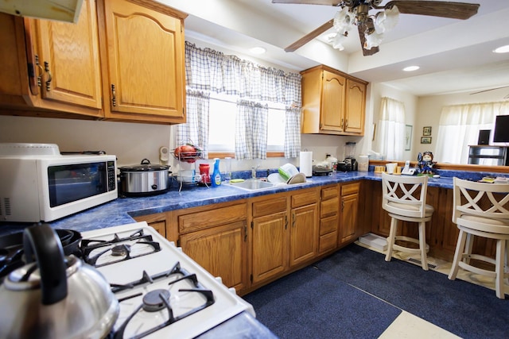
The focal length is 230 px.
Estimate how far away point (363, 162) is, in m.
3.42
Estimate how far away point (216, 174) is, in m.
2.08
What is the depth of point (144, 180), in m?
1.57
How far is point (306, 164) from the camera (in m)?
2.71
